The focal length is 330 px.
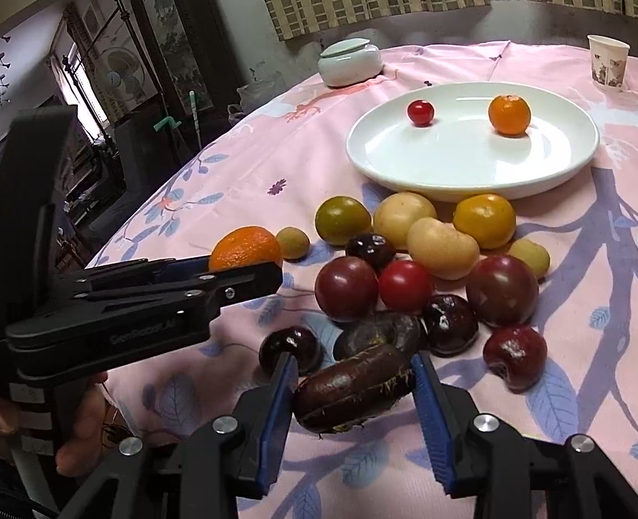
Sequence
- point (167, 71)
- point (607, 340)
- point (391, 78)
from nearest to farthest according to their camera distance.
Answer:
point (607, 340) → point (391, 78) → point (167, 71)

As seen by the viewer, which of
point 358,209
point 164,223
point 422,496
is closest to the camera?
point 422,496

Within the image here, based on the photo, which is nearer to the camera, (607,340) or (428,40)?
(607,340)

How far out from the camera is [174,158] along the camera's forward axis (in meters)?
1.954

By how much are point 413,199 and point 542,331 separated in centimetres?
12.4

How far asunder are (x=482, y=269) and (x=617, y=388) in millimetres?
101

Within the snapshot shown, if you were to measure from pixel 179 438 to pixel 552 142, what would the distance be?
396 millimetres

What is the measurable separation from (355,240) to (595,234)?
0.576 ft

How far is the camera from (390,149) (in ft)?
1.116

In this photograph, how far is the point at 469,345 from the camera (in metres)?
0.164

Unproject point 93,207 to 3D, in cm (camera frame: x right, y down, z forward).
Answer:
(-274.7, -65.3, 332.1)

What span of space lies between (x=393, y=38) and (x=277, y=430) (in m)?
1.437

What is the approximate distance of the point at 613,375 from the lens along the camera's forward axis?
0.112 metres

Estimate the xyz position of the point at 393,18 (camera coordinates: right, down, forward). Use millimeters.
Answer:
(262, -967, 1051)

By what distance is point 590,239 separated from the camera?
0.572 feet

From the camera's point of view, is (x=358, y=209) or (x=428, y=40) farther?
(x=428, y=40)

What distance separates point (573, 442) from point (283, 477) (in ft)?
0.405

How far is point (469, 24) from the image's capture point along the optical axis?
2.974 ft

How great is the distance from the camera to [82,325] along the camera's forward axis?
90 mm

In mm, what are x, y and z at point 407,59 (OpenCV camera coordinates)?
(187, -457, 639)

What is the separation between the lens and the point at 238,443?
0.232 ft

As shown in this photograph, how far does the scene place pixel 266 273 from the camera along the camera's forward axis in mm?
171
